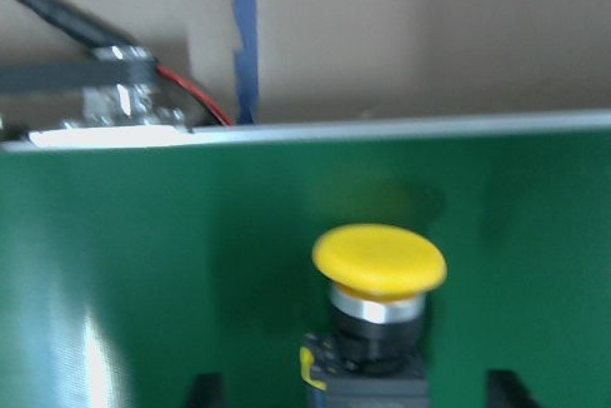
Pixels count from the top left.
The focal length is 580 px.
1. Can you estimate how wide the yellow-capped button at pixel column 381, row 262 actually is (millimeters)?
It measures about 24 mm.
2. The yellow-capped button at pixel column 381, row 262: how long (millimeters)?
It's 41 mm long.
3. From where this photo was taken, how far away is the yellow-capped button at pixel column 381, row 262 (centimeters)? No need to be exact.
The depth is 18 cm.
